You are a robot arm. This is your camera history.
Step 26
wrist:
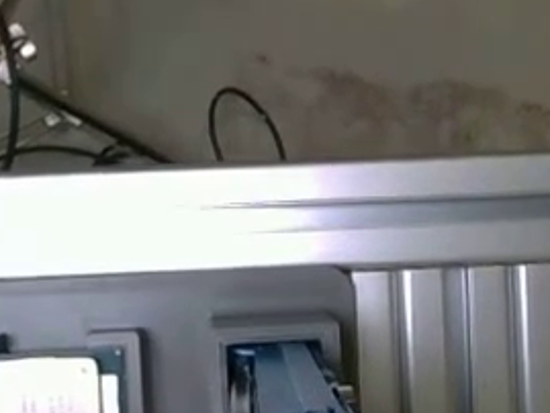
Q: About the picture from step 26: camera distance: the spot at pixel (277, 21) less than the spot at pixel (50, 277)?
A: no
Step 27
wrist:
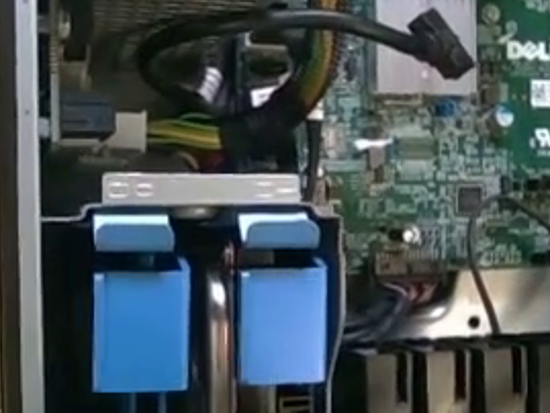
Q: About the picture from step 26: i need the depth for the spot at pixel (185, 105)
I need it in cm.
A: 112.1
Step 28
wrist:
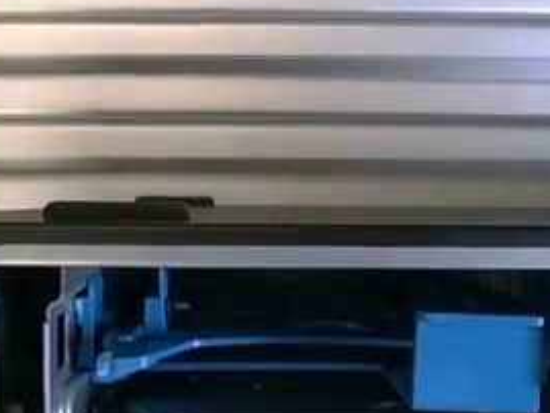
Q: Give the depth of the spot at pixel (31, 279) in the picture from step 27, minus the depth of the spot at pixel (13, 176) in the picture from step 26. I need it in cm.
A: -12.2
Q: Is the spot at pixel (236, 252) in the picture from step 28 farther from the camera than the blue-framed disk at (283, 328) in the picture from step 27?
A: no
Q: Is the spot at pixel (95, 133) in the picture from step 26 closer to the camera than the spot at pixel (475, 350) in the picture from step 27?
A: no
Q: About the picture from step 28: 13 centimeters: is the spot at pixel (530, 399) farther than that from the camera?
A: yes
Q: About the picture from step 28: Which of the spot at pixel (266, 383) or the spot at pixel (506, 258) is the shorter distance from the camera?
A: spot at pixel (506, 258)
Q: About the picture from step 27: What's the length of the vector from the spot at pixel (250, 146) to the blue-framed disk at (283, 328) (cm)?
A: 8.7
